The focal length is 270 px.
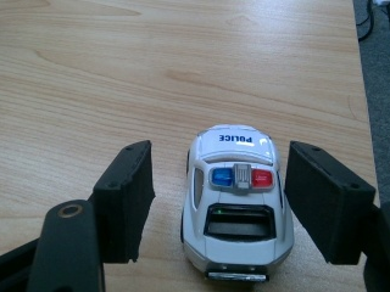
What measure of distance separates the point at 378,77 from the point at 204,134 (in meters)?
1.167

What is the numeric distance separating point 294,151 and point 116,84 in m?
0.117

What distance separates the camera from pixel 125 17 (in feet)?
0.633

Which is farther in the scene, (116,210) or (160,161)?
(160,161)

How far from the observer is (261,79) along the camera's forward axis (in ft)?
0.529

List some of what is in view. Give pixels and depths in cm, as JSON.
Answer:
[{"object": "white toy police car", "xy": [236, 205], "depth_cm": 9.0}]

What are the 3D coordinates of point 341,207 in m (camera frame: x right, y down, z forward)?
(0.037, 0.016, 0.067)

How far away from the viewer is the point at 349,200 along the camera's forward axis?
6.6 centimetres

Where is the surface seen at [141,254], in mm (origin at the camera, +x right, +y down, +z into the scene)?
(-23, 47, 116)

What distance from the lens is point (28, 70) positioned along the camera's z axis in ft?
0.560

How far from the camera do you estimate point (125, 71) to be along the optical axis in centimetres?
16.8

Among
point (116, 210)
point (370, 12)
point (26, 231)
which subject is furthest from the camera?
point (370, 12)

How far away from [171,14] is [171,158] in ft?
0.384

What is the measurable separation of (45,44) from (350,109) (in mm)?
200

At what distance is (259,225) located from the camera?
3.57 inches

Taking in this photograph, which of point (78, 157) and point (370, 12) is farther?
point (370, 12)

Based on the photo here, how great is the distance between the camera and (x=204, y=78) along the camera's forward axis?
16.3cm

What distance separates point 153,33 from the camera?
18.4 cm
